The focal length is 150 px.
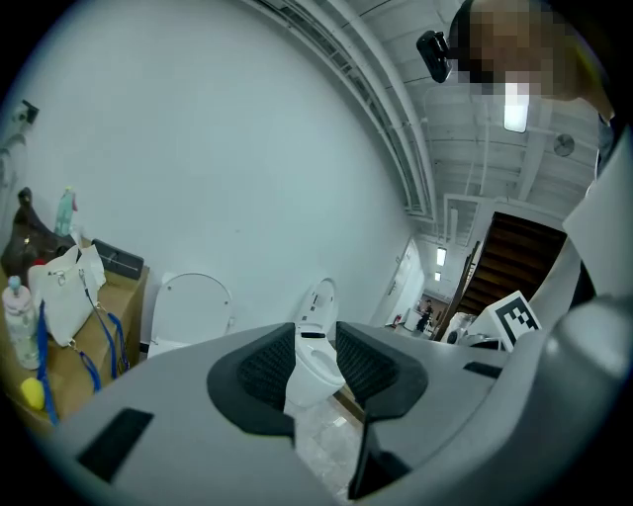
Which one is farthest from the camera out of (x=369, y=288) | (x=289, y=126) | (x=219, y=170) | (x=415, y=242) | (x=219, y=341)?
(x=415, y=242)

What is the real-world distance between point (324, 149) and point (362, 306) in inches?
83.85

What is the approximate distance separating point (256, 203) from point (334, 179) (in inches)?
28.11

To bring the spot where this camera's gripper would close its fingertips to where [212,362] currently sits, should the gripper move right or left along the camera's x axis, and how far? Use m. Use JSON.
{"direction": "left", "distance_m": 0.049}

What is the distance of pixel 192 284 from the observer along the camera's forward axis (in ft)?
1.87

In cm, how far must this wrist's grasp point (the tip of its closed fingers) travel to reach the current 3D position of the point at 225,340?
7.2

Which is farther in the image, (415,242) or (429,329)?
(429,329)

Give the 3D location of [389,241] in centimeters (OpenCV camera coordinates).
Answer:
(116.3, -15.4, 219.3)

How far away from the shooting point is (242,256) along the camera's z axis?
0.91 metres

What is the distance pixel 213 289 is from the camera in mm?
635

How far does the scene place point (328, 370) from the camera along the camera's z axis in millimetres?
1056

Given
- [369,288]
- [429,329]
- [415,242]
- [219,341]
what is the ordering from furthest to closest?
[429,329] → [415,242] → [369,288] → [219,341]

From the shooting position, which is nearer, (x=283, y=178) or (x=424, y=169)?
(x=283, y=178)

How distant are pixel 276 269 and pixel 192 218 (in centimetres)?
64.6

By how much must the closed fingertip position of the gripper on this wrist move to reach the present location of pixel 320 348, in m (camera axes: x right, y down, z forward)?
(0.044, 0.759, 1.013)

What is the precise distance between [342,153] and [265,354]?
4.922ft

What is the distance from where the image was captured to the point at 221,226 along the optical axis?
30.90 inches

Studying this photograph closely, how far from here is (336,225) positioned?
1375mm

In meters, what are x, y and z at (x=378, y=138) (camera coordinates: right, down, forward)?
(0.763, -1.356, 1.467)

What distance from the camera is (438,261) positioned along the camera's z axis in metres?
3.58

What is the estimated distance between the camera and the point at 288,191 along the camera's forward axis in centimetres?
99.3

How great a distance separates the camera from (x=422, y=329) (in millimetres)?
3857

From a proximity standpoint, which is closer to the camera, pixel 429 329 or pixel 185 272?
pixel 185 272

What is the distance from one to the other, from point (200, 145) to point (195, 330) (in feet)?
3.20

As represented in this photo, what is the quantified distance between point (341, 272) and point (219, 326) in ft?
4.09

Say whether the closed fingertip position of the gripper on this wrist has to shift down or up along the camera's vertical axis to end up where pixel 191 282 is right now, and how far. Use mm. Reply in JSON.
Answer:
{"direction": "down", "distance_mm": 88}

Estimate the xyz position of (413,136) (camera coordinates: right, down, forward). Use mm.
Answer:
(1070, -1241, 1202)
